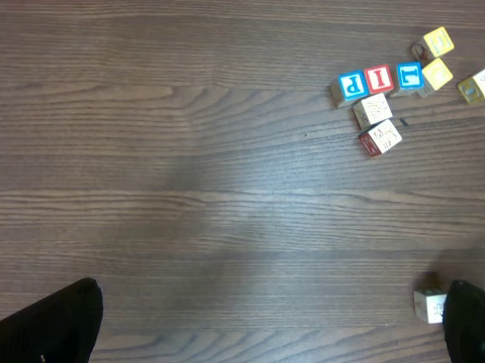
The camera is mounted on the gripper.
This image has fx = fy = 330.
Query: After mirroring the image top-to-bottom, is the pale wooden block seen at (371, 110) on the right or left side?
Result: right
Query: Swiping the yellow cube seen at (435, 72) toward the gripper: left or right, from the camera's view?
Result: left
